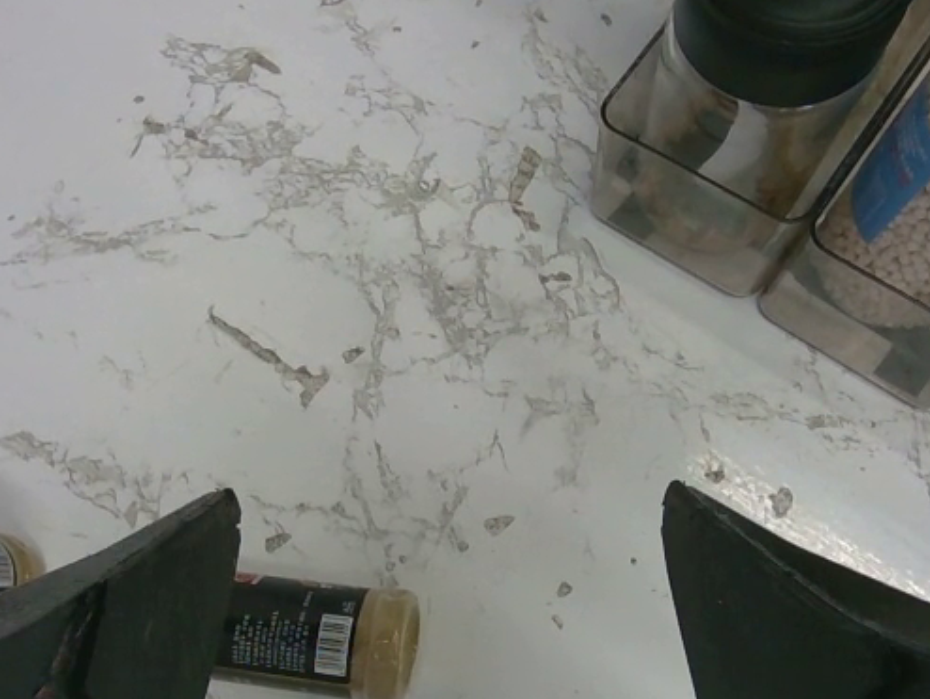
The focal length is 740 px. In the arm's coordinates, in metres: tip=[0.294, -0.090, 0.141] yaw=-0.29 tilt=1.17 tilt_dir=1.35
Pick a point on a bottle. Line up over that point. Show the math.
Bottle: at (315, 637)
Where the gripper would land: (504, 564)
Error right in the picture: about -0.058 m
Error up in the picture: about -0.026 m
Picture right, in the arm's axes = (cos(yaw), sin(yaw)) = (cos(-0.29), sin(-0.29)) = (0.958, -0.286)
Picture up, in the arm's axes = (-sin(yaw), cos(yaw)) = (0.286, 0.958)
Move = error right * picture right + error up * picture up = -0.058 * (0.958, -0.286) + (-0.026) * (0.286, 0.958) = (-0.063, -0.008) m
Target = tip + move = (0.294, -0.090) + (-0.063, -0.008) = (0.231, -0.098) m
Distance to move = sqrt((-0.063)^2 + (-0.008)^2) = 0.064 m
Lined up before the move (within 0.02 m)? 0.064 >= 0.02, so no
